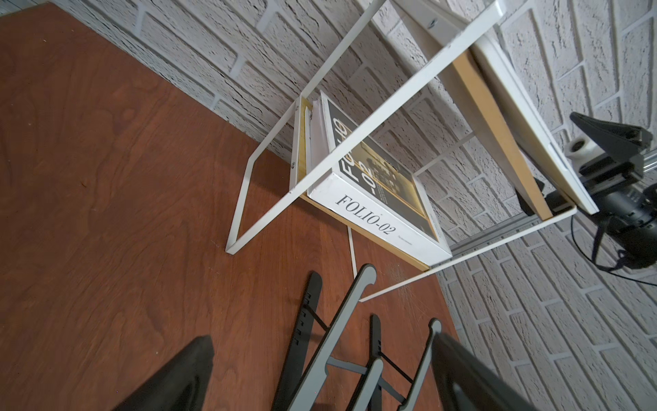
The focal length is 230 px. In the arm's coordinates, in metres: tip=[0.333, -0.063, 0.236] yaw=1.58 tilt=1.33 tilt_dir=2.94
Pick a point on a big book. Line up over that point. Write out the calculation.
Big book: pixel (376, 213)
Spot straight below the gripper: (164, 403)
Gap right in the image ≈ 0.111 m
Gap up in the image ≈ 0.162 m
Image right, in the arm's axes = (cos(yaw), sin(yaw)) = (cos(1.58), sin(1.58)) = (-0.009, 1.000)
Image up, in the arm's axes = (-sin(yaw), cos(yaw)) = (-1.000, -0.009)
Move = gap right · image right + gap up · image up = 0.111 · (-0.009, 1.000) + 0.162 · (-1.000, -0.009) = (-0.163, 0.110) m
Target = tip + move = (0.333, -0.063) + (-0.163, 0.110) = (0.170, 0.047) m
Distance to move = √((-0.163)² + 0.110²) = 0.197 m
Lined up already (within 0.02 m)? 0.197 ≥ 0.02, so no
